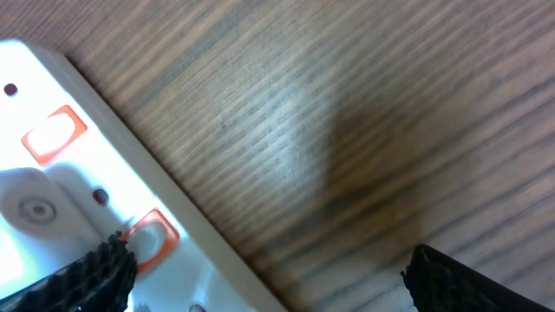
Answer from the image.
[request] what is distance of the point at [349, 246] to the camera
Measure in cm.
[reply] ~11.2 cm
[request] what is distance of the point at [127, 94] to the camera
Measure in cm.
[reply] ~12.5 cm
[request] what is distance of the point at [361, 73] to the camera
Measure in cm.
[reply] ~10.6 cm
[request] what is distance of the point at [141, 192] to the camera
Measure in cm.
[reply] ~10.6 cm
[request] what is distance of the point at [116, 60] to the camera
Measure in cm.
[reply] ~12.5 cm
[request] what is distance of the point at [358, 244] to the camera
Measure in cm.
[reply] ~11.1 cm
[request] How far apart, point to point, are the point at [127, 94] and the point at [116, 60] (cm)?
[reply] ~1.6 cm
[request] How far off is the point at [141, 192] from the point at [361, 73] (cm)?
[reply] ~9.4 cm
